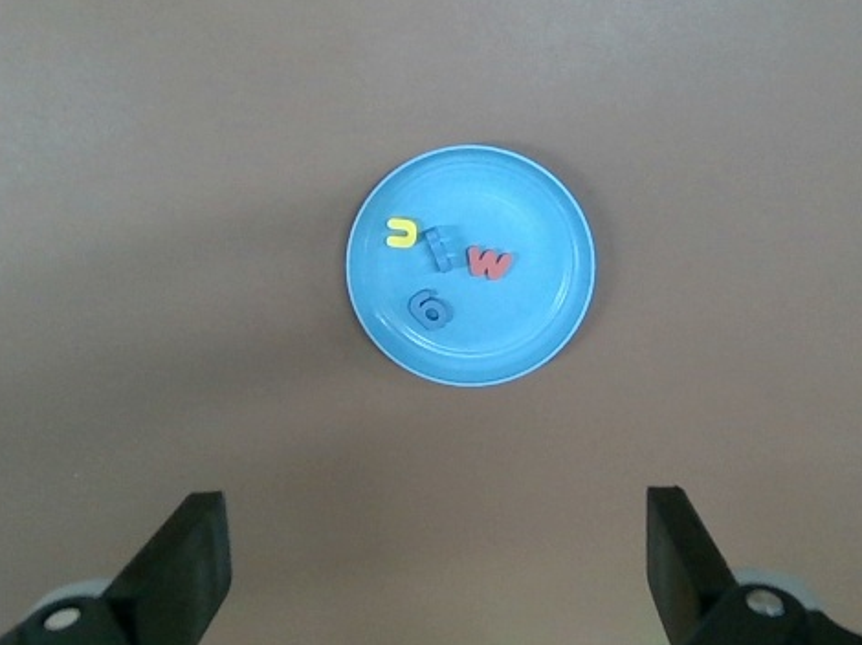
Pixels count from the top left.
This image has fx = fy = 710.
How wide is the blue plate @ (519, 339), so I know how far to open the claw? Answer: Around 19.8 cm
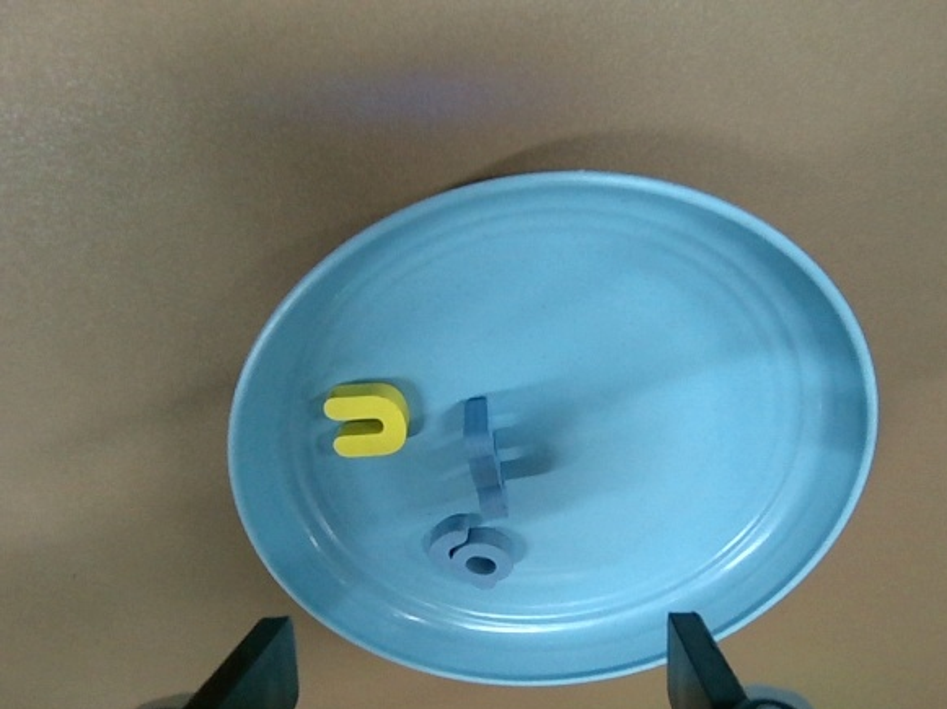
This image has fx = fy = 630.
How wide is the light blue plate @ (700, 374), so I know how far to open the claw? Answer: Around 18.8 cm
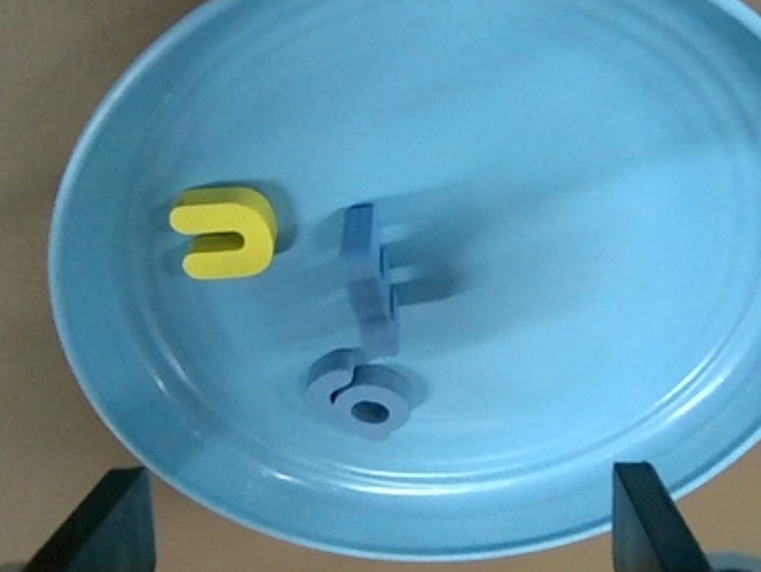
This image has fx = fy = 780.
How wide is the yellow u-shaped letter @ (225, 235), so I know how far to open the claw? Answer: Around 2.4 cm
